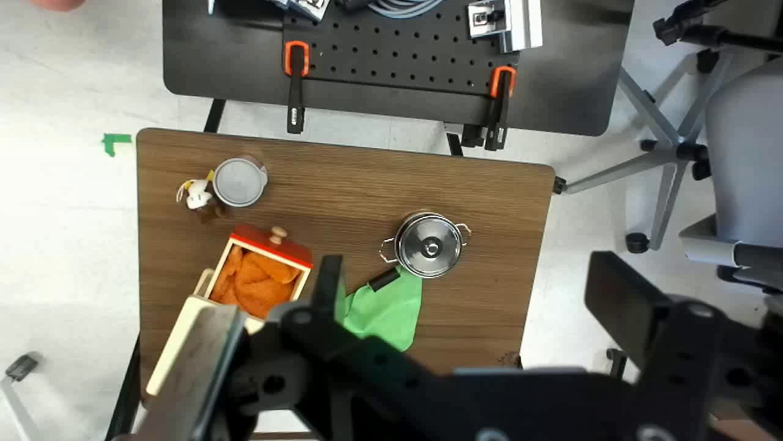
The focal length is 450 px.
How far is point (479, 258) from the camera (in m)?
0.745
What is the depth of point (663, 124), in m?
1.238
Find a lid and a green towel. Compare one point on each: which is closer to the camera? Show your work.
Lid: at (240, 178), depth ≈ 60.7 cm
Green towel: at (382, 311), depth ≈ 71.4 cm
Comparison: 60.7 < 71.4
Answer: lid
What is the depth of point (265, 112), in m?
1.318
